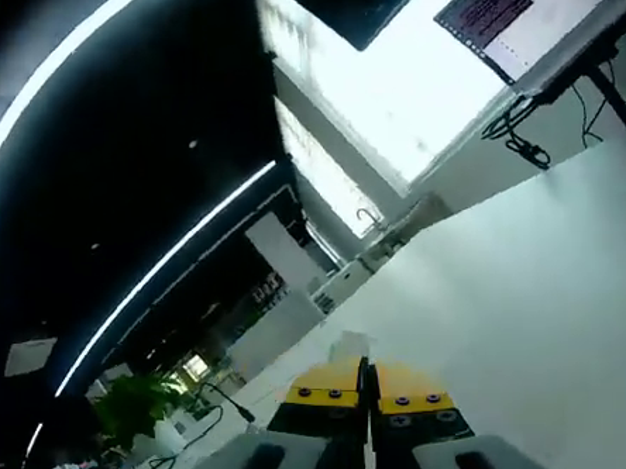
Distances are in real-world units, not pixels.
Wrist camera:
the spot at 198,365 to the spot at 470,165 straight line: 5129 millimetres
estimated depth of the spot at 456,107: 1108 millimetres
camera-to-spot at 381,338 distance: 405 millimetres
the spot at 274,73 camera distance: 2542 millimetres
